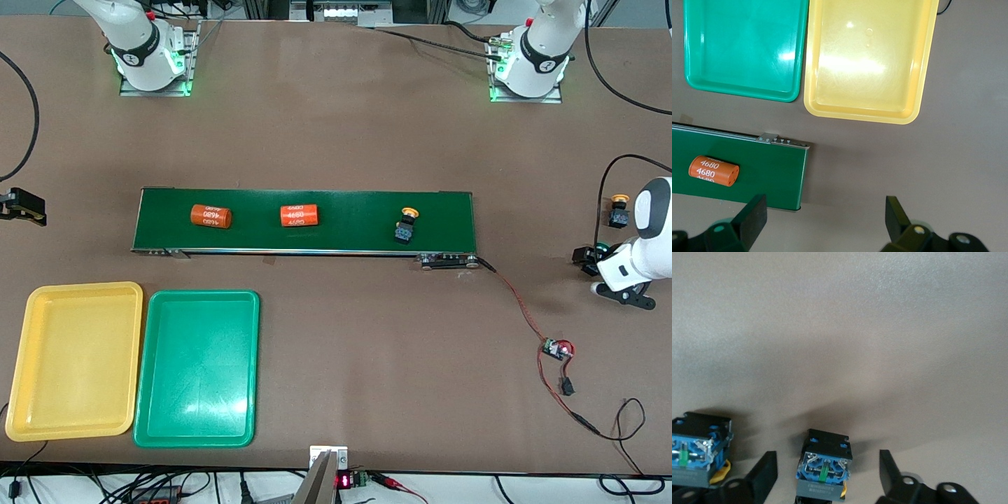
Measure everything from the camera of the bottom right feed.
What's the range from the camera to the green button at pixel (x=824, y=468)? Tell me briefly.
0.142 m from the camera.
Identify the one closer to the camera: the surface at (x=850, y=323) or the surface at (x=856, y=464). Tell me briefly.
The surface at (x=850, y=323), by the look of it.
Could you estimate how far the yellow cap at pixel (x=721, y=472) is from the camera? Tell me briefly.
I'd say 0.146 m.
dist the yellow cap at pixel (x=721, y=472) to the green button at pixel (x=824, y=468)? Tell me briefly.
Straight line: 0.076 m.
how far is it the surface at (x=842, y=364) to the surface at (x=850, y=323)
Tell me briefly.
That's roughly 0.028 m.
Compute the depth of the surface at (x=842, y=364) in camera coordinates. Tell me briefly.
Roughly 0.144 m.
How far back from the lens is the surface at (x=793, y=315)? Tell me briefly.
I'd say 0.132 m.
